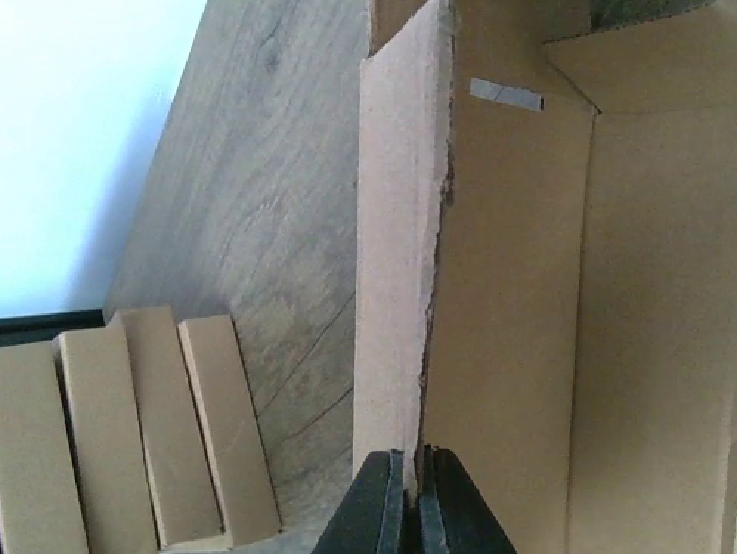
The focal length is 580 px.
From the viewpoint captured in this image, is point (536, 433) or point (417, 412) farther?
point (536, 433)

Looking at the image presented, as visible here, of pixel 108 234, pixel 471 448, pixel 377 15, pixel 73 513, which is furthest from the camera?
pixel 108 234

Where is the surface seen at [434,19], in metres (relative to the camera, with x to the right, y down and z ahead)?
(0.008, -0.032, 0.072)

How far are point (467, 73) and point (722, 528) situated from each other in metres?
0.135

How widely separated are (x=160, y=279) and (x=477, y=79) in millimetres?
393

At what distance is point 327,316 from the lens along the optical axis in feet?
0.947

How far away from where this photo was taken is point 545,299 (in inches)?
6.08

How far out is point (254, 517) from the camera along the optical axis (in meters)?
0.331

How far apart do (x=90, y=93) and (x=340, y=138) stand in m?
0.254

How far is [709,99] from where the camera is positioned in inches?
5.38

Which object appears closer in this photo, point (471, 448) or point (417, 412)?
point (417, 412)

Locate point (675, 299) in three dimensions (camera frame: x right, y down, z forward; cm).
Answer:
(8.3, 0.6, 15.0)

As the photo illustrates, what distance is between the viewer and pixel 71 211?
0.516m

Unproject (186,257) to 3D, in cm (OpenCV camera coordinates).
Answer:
(-13.0, -1.4, 42.5)

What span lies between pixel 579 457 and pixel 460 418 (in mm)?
62

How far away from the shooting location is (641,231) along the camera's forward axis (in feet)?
0.507

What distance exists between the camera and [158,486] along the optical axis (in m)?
0.309

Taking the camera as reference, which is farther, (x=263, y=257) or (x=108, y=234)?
(x=108, y=234)

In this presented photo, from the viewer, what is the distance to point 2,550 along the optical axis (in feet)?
0.865

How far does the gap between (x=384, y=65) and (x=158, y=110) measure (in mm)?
417

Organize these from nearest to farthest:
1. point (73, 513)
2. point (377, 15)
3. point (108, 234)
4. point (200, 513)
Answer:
point (377, 15), point (73, 513), point (200, 513), point (108, 234)

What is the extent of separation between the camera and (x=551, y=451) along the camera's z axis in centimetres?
16.6

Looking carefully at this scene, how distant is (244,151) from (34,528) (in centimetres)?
21.6
